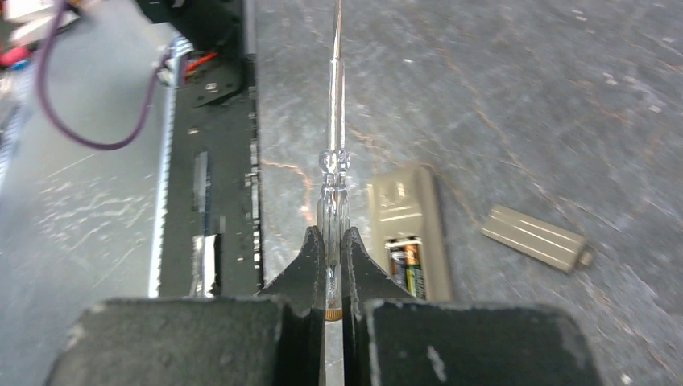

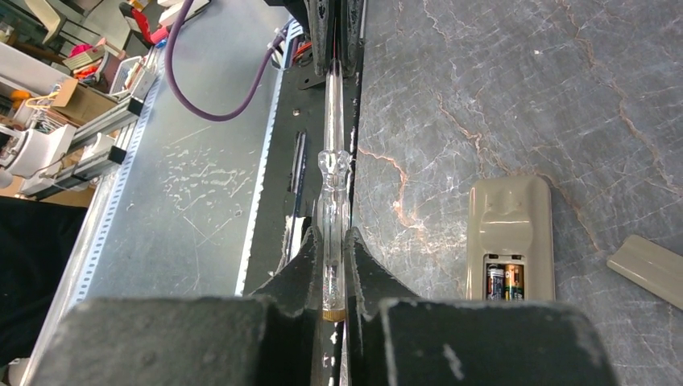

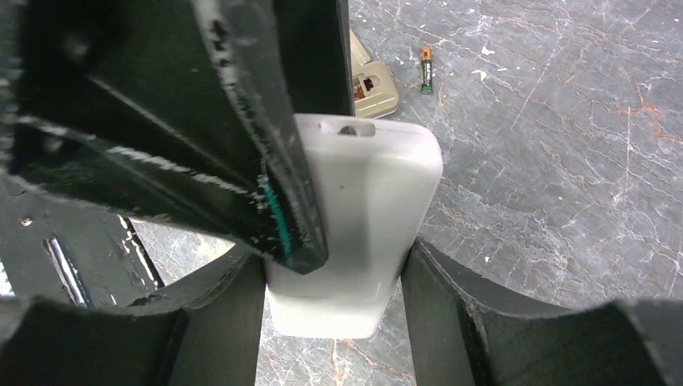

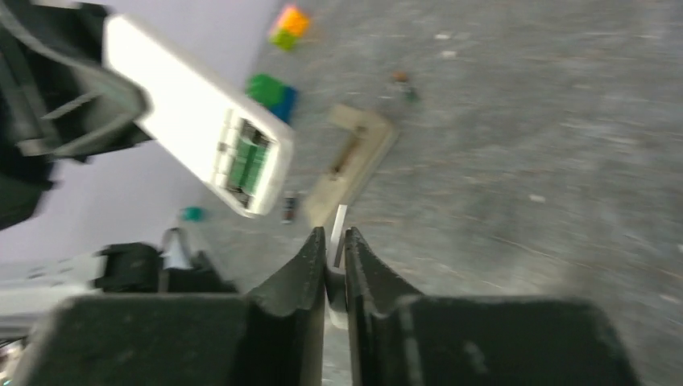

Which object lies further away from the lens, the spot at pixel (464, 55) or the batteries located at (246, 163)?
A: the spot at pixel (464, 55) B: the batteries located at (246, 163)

A: the spot at pixel (464, 55)

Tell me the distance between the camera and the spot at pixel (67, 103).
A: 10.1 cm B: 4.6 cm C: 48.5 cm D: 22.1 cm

D: 22.1 cm

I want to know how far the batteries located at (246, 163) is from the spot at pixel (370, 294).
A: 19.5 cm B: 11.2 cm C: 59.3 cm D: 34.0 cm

B: 11.2 cm

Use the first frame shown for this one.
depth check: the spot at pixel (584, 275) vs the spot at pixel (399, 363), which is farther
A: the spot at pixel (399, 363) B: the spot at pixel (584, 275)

B: the spot at pixel (584, 275)

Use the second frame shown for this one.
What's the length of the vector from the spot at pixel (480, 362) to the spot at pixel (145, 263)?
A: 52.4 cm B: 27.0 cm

A: 52.4 cm

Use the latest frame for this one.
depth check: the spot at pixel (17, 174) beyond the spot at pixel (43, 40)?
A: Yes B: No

A: Yes

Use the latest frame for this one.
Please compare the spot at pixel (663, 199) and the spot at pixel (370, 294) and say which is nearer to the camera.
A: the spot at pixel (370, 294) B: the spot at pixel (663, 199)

A: the spot at pixel (370, 294)

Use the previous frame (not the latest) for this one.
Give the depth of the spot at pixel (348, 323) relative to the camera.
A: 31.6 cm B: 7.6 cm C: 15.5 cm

C: 15.5 cm

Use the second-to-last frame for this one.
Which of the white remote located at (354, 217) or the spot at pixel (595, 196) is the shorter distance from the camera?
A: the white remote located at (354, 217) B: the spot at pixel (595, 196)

A: the white remote located at (354, 217)

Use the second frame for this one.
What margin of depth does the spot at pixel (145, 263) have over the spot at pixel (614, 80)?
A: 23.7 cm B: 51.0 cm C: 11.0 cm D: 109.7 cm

A: 23.7 cm

